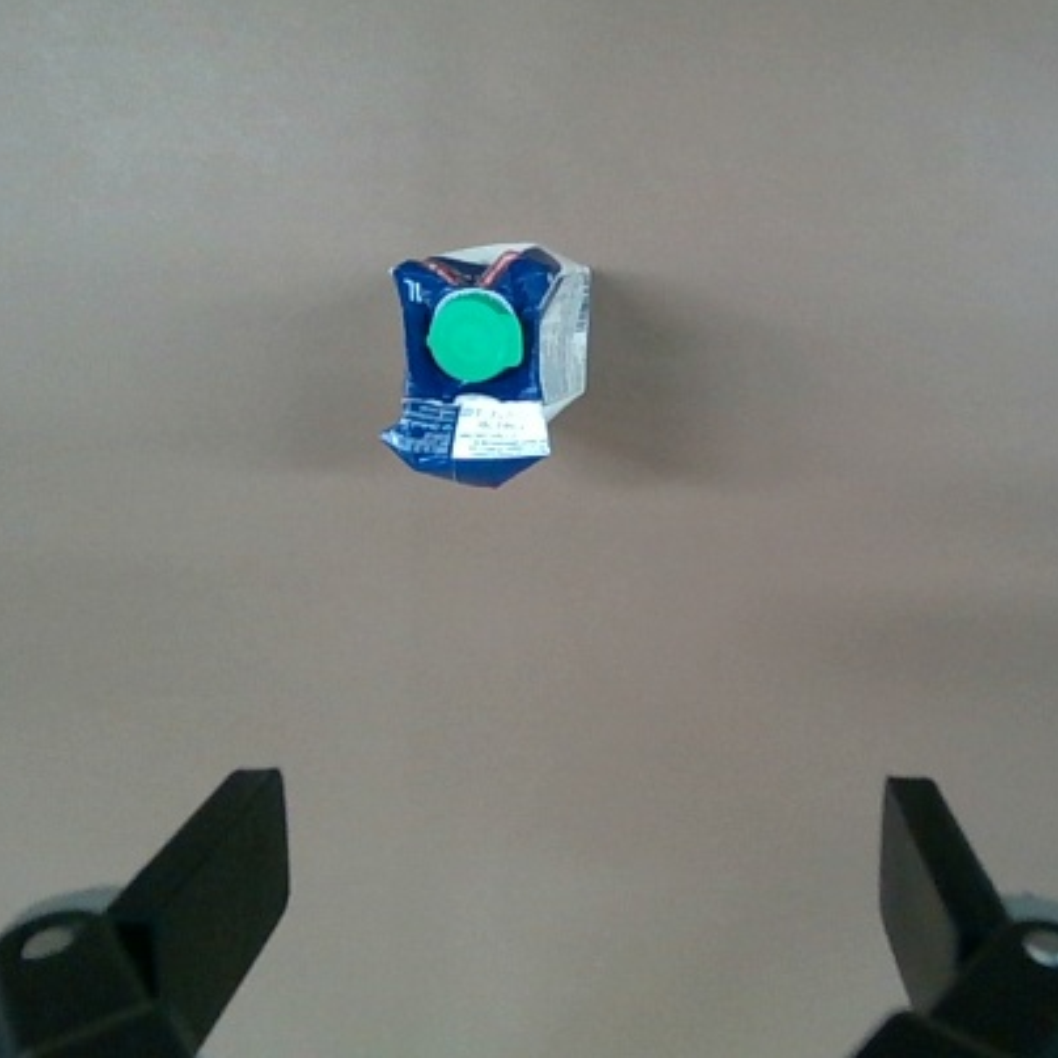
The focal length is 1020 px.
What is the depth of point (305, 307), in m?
0.558
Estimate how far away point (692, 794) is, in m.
0.613
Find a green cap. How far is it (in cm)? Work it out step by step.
Pixel: (477, 339)
Edge pixels: (452, 291), (494, 376)
Apparent size = √((494 - 452)² + (376 - 291)²) = 95 px
Physical size ≈ 3.4 cm
Depth = focal length · physical size / apparent size = 1020 · 3.4 / 95 = 36.5 cm
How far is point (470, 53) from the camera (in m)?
0.536
